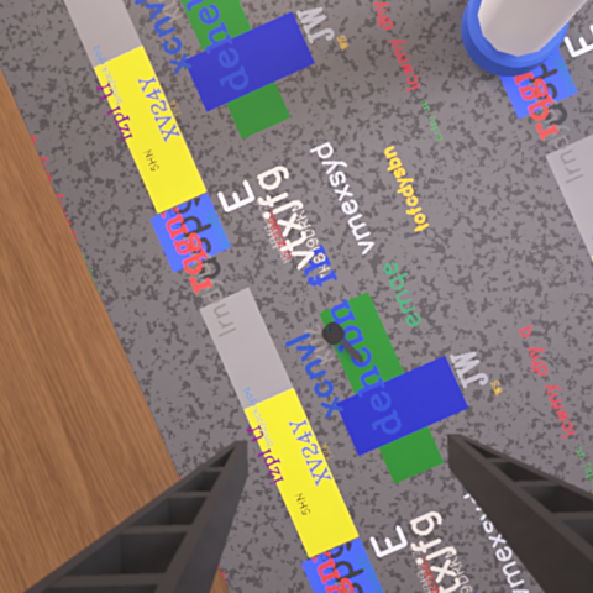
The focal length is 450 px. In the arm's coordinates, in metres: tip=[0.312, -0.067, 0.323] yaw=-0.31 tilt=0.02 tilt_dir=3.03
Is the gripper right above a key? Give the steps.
Key: at (337, 337)
Where the gripper would land: (326, 348)
Error right in the image ≈ 0.011 m
Error up in the image ≈ 0.009 m
Image right, in the arm's axes = (cos(yaw), sin(yaw)) = (cos(-0.31), sin(-0.31)) = (0.952, -0.305)
Image up, in the arm's axes = (-sin(yaw), cos(yaw)) = (0.305, 0.952)
Move = error right × image right + error up × image up = 0.011 × (0.952, -0.305) + 0.009 × (0.305, 0.952) = (0.013, 0.005) m
Target = tip + move = (0.312, -0.067) + (0.013, 0.005) = (0.325, -0.062) m
Distance to move = √(0.013² + 0.005²) = 0.014 m
Lined up (within 0.02 m)? 0.014 < 0.02, so yes
